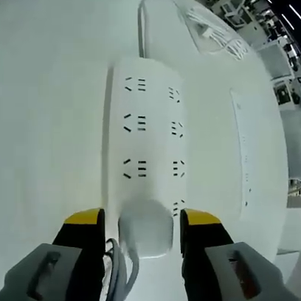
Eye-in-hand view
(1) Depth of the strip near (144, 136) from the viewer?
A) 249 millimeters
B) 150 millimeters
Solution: B) 150 millimeters
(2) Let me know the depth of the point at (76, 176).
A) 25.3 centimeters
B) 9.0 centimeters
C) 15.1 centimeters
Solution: C) 15.1 centimeters
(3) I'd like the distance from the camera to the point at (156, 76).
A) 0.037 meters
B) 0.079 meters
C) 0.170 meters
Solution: C) 0.170 meters
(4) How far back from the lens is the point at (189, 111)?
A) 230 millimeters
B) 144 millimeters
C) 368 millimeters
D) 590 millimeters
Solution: A) 230 millimeters
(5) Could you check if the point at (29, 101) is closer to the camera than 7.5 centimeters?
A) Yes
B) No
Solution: B) No
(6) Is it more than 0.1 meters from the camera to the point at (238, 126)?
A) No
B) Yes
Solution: B) Yes
